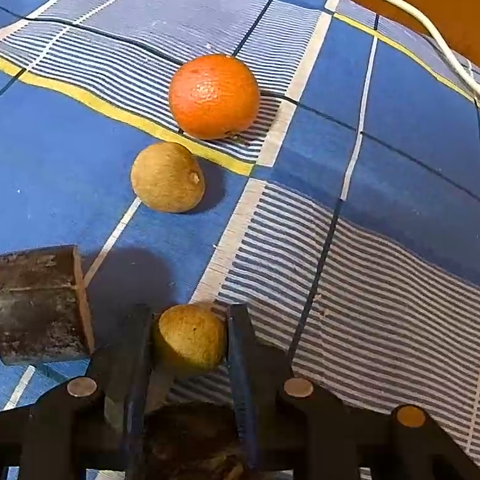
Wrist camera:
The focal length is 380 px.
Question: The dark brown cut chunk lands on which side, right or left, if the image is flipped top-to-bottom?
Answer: Left

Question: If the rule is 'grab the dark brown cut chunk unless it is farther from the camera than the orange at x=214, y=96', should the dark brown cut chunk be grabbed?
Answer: Yes

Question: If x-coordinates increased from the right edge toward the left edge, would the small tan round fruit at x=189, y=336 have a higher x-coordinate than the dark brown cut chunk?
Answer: No

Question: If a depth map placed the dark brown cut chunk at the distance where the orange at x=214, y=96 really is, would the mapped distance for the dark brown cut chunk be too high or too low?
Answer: Too high

